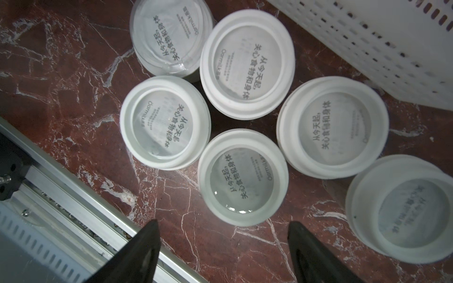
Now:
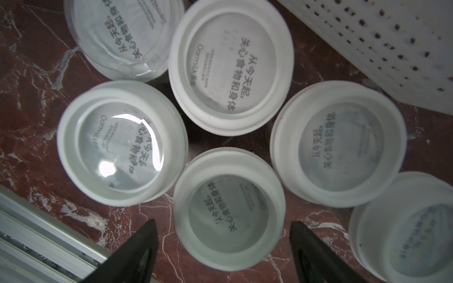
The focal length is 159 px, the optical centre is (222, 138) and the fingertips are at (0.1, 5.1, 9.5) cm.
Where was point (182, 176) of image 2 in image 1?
[206, 150]
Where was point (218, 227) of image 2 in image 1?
[232, 195]
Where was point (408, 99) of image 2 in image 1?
[404, 96]
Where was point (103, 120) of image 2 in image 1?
[149, 105]
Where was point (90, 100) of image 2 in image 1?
[144, 88]
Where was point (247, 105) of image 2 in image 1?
[258, 94]
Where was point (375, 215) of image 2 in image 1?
[365, 188]
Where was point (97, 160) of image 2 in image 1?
[142, 135]
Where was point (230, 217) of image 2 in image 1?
[242, 186]
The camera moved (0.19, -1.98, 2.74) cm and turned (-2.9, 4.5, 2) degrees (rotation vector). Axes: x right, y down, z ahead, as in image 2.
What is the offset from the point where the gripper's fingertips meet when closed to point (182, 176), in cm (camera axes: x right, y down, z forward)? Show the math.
Match in image 1: (206, 150)
Lens distortion: small
Without the rotation = (206, 150) rotated by (2.9, -4.5, -2) degrees = (194, 143)
Shift in y = 143 - 176 = -33 px
Pixels from centre = 143 - 138 = 5 px
Depth = (focal length · move down - pixels from centre · move ahead) / shift = (159 · (-1.98) - 5 · 2.74) / (-33) = (-314.82 - 13.7) / (-33) = -328.52 / (-33) = 10.0 cm
Right of the camera ≈ -2.5 cm
Down from the camera ≈ 2.2 cm
Offset = (right, down, depth) - fingertips = (-2.5, 2.2, 10.0) - (0.1, 5.1, 9.5) = (-2.6, -2.9, 0.5) cm
Would closing now pinch that exact spot? no
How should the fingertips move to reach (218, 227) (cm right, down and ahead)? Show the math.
Match in image 1: (232, 195)
Lens distortion: small
Without the rotation = (232, 195) rotated by (2.9, -4.5, -2) degrees = (221, 186)
Shift in y = 186 - 227 = -41 px
Pixels from centre = 186 - 138 = 48 px
Depth = (focal length · move down - pixels from centre · move ahead) / shift = (159 · (-1.98) - 48 · 2.74) / (-41) = (-314.82 - 131.52) / (-41) = -446.34 / (-41) = 10.9 cm
Right of the camera ≈ -0.3 cm
Down from the camera ≈ 5.7 cm
Offset = (right, down, depth) - fingertips = (-0.3, 5.7, 10.9) - (0.1, 5.1, 9.5) = (-0.4, 0.6, 1.4) cm
Would closing now pinch that exact spot? maybe
